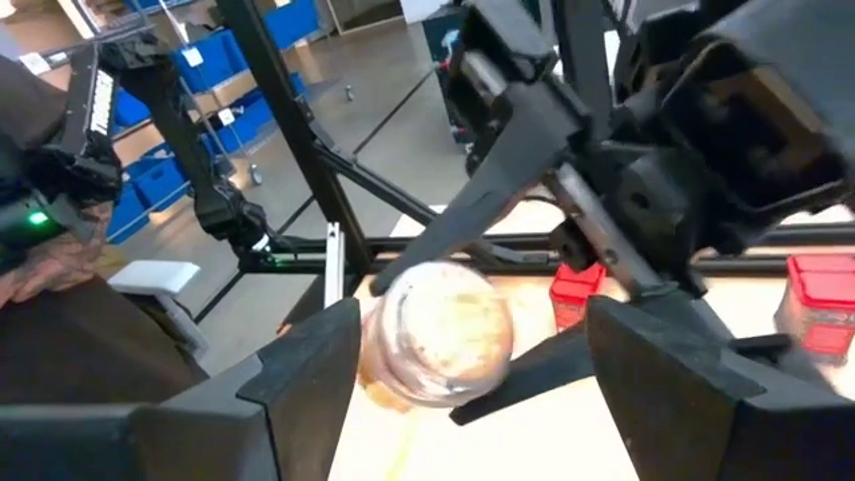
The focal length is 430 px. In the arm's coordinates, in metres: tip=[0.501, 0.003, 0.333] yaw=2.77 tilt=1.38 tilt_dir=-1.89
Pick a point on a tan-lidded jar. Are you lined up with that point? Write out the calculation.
Tan-lidded jar: at (437, 328)
Going straight down, the gripper lands at: (470, 315)
Error right in the image ≈ -0.008 m
Error up in the image ≈ -0.003 m
Image right, in the arm's axes = (cos(yaw), sin(yaw)) = (cos(2.77), sin(2.77)) = (-0.932, 0.363)
Image up, in the arm's axes = (-sin(yaw), cos(yaw)) = (-0.363, -0.932)
Move = error right × image right + error up × image up = -0.008 × (-0.932, 0.363) + (-0.003) × (-0.363, -0.932) = (0.009, 0.000) m
Target = tip + move = (0.501, 0.003) + (0.009, 0.000) = (0.510, 0.003) m
Length of the move = √(0.009² + 0.000²) = 0.009 m
Lined up (within 0.02 m)? 0.009 < 0.02, so yes
